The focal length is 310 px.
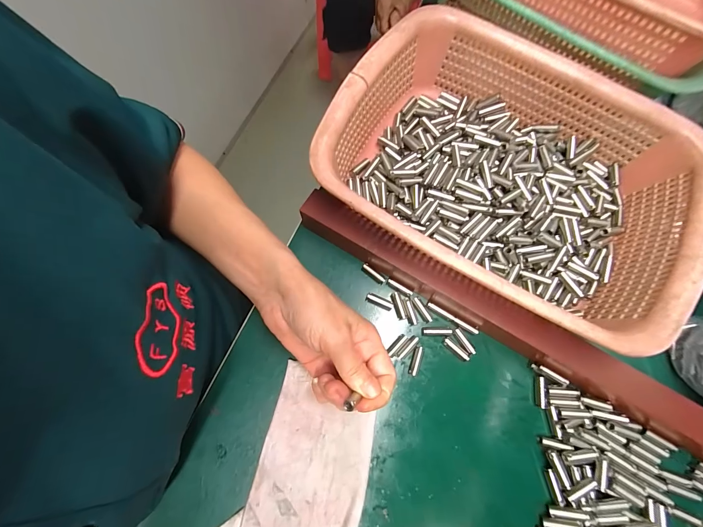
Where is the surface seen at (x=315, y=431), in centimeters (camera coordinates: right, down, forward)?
(-2.9, 13.5, 24.6)

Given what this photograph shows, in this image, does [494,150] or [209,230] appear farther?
[494,150]

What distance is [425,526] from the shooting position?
232mm

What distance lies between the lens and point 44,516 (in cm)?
11.8

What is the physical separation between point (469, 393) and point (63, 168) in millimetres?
297

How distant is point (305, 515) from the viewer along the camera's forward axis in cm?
22.9

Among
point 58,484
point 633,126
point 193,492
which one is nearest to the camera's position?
point 58,484

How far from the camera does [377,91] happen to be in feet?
0.90

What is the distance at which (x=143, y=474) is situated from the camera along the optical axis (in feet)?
0.51

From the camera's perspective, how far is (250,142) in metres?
1.78

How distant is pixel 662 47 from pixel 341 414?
0.39 metres

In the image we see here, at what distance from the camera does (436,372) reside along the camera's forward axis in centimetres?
26.5

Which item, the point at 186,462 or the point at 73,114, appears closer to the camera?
the point at 73,114

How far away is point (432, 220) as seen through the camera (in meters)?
0.28

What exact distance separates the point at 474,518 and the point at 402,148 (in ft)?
1.05

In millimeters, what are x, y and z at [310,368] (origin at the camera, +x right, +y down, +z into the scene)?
(-33, 84, 244)

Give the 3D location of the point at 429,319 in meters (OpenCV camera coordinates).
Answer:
(0.069, 0.050, 0.271)

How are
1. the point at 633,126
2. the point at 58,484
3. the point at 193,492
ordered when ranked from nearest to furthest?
1. the point at 58,484
2. the point at 193,492
3. the point at 633,126

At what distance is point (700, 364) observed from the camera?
0.801ft

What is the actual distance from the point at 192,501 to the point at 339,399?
14.4 centimetres

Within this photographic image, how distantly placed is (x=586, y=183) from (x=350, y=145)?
22.4cm

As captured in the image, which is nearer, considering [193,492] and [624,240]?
[193,492]

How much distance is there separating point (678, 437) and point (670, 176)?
0.22m
